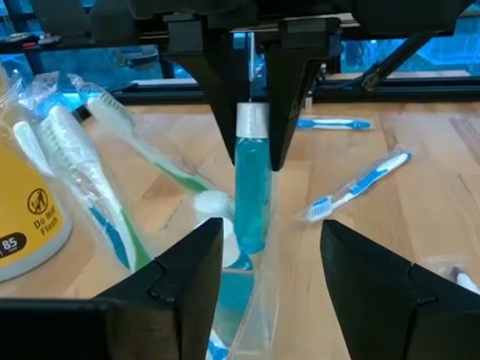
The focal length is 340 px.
### Give the small bottle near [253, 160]'s location relative to the fingertip point as (x, y, z) in meters; axes follow the camera with x right, y down, z forward.
(-0.002, -0.026, 0.087)

